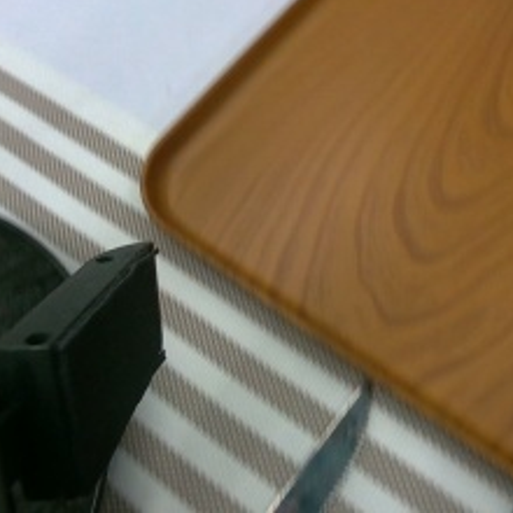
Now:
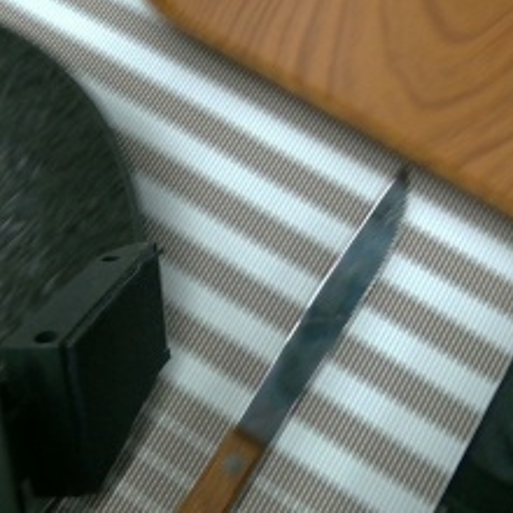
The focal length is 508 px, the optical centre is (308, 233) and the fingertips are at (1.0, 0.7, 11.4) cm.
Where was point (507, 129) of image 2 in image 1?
[469, 350]
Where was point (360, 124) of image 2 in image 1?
[329, 337]
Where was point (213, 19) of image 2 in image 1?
[205, 226]
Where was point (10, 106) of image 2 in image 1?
[14, 300]
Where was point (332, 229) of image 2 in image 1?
[295, 438]
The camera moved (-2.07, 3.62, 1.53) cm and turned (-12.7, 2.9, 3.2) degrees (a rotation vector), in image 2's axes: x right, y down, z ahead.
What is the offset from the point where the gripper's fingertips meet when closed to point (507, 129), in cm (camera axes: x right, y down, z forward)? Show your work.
Same point in image 1: (469, 350)
Lens distortion: small
With the camera's turn undone = (469, 350) rotated by (12.7, -2.9, -3.2) degrees = (441, 227)
Disparity in y = 227 - 129 = 98 px
Pixels from centre = 227 - 233 = -6 px
Depth = (focal length × move down - pixels from centre × move ahead) / disparity = (508 × 3.62 - (-6) × 1.53) / 98 = (1838.96 - (-9.18)) / 98 = 1848.14 / 98 = 18.9 cm
Right of the camera = (x - centre x) × depth / focal length = (507 - 308) × 18.9 / 508 = 7.4 cm
Down from the camera = (y - centre y) × depth / focal length = (129 - 233) × 18.9 / 508 = -3.9 cm
Offset = (right, down, depth) - fingertips = (7.4, -3.9, 18.9) - (1.0, 0.7, 11.4) = (6.4, -4.6, 7.5) cm
Between the fingers? no
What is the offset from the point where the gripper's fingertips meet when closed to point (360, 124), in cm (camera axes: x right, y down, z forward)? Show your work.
Same point in image 1: (329, 337)
Lens distortion: small
With the camera's turn undone = (329, 337) rotated by (12.7, -2.9, -3.2) degrees = (306, 222)
Disparity in y = 222 - 124 = 98 px
Pixels from centre = 222 - 233 = -11 px
Depth = (focal length × move down - pixels from centre × move ahead) / disparity = (508 × 3.62 - (-11) × 1.53) / 98 = (1838.96 - (-16.83)) / 98 = 1855.79 / 98 = 18.9 cm
Right of the camera = (x - centre x) × depth / focal length = (360 - 308) × 18.9 / 508 = 1.9 cm
Down from the camera = (y - centre y) × depth / focal length = (124 - 233) × 18.9 / 508 = -4.1 cm
Offset = (right, down, depth) - fingertips = (1.9, -4.1, 18.9) - (1.0, 0.7, 11.4) = (0.9, -4.8, 7.5) cm
Between the fingers? no
